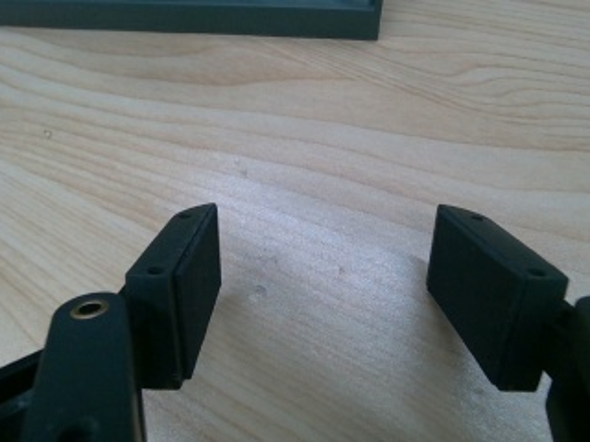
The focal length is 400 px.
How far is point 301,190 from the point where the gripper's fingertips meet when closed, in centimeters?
2.2

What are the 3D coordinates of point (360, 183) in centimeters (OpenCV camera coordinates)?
(2.0, -1.2, 12.4)

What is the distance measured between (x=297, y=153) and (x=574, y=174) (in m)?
0.084

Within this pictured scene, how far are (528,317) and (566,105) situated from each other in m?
0.101

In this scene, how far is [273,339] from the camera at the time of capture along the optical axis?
4.02 inches

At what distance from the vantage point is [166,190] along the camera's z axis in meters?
0.128

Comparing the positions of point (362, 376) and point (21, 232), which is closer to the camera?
point (362, 376)

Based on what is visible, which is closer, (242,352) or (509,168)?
(242,352)

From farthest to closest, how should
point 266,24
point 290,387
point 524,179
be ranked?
1. point 266,24
2. point 524,179
3. point 290,387

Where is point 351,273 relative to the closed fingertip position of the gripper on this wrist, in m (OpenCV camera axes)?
(0.007, 0.006, -0.003)

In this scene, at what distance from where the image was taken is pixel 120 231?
122 millimetres

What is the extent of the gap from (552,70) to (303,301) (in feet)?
0.402

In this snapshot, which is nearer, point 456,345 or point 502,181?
point 456,345

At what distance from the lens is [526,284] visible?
0.214ft

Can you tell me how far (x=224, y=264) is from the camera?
0.374 feet

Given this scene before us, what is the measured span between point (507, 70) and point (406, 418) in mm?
124

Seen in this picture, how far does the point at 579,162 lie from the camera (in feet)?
0.402

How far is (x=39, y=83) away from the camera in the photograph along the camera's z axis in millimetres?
161

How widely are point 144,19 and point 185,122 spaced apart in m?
0.061

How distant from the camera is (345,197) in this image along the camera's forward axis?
122 millimetres

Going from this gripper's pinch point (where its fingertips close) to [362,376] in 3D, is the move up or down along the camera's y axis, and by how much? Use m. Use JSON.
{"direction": "down", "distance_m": 0.029}

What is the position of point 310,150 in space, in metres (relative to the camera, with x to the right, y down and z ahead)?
(0.005, -0.023, 0.132)

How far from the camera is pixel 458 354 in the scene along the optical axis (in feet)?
0.319

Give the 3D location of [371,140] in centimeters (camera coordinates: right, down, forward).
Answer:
(2.5, -2.6, 13.2)

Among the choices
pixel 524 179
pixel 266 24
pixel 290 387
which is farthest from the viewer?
pixel 266 24

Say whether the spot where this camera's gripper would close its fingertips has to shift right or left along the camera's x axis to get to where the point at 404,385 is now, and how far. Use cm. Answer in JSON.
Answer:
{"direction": "right", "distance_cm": 1.8}
